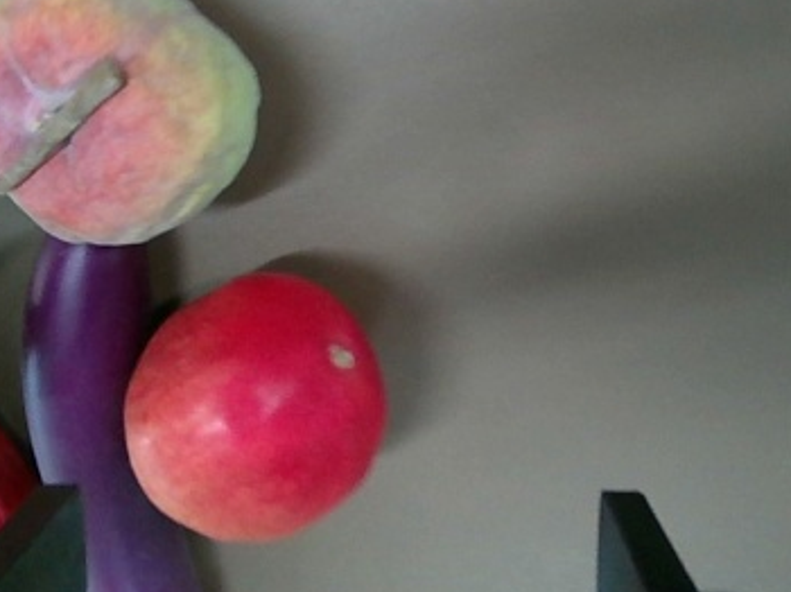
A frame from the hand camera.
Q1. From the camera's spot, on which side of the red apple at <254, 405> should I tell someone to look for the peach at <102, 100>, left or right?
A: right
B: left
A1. B

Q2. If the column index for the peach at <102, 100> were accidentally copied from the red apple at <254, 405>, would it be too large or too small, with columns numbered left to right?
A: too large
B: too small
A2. A

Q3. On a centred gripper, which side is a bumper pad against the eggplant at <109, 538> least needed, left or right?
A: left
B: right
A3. B

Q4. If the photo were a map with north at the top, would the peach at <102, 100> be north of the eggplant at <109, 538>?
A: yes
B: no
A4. A

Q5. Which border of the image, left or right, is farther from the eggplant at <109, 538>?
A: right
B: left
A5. A

